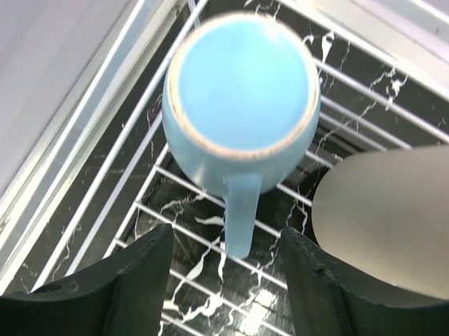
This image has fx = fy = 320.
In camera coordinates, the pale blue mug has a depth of 0.117 m.
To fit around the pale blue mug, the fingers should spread 0.062 m.
